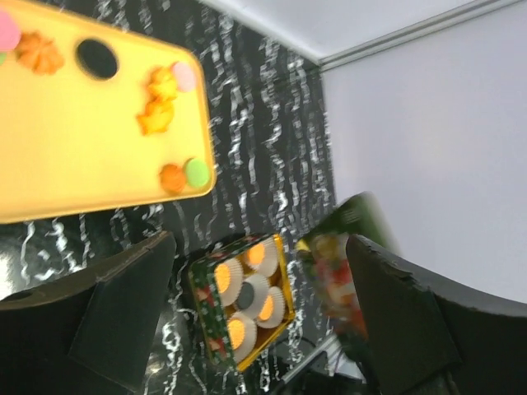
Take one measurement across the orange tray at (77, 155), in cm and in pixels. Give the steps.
Real size ≈ 22.6 cm
Edge pixels: (107, 25), (107, 208)
Size in the image = 208 − 25 = 183 px
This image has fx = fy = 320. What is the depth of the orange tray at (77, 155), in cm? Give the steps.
Distance = focal length × real size ÷ size in the image = 320 × 22.6 ÷ 183 = 39.5 cm
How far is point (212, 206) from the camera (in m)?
0.521
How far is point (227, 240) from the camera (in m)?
0.543
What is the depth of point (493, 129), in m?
0.696
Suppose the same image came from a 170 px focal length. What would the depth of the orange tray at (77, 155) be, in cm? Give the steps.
Distance = focal length × real size ÷ size in the image = 170 × 22.6 ÷ 183 = 21.0 cm
